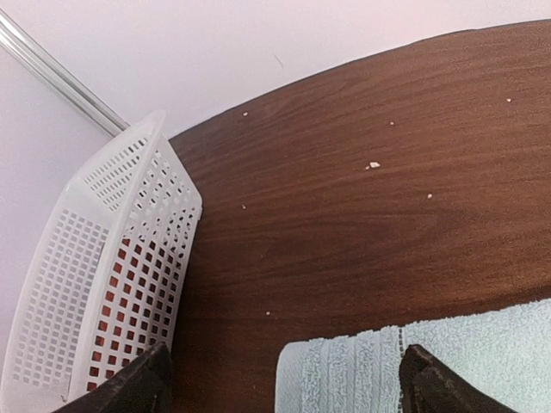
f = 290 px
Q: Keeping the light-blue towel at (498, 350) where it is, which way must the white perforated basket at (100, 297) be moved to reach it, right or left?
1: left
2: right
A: 2: right
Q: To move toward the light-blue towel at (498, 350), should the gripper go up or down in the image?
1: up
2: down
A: 2: down
